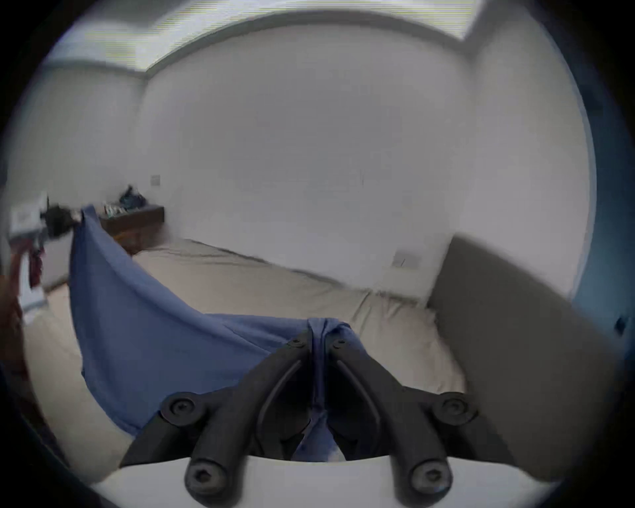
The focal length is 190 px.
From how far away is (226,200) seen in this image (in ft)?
3.88

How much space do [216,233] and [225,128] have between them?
781mm

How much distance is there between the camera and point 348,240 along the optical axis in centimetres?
112.0

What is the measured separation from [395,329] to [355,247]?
0.53 metres

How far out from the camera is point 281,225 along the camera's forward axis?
1.17 metres

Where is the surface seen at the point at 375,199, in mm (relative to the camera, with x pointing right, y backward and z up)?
(333, -1019, 318)

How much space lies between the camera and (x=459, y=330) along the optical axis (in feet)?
2.22

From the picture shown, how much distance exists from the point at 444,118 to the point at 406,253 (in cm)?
91.0

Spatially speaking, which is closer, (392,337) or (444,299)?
(392,337)

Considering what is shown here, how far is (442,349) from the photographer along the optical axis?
2.360 feet

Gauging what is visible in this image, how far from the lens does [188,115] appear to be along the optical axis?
3.323 ft

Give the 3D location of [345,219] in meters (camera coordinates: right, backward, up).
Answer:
(0.163, -1.087, 0.205)

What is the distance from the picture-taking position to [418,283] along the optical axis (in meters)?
1.12

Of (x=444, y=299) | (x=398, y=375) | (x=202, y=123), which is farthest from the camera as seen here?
(x=202, y=123)

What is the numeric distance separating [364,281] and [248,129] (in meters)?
1.26

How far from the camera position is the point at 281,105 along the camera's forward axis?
925 mm

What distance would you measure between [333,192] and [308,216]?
0.683 feet

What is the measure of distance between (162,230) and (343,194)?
1.65m

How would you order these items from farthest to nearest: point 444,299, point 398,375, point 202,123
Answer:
point 202,123
point 444,299
point 398,375

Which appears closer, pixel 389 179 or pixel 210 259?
pixel 389 179

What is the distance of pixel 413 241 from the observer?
104.8 centimetres

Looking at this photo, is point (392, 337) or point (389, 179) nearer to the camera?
point (392, 337)

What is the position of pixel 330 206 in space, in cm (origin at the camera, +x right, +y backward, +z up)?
(7.9, -107.8, 28.4)
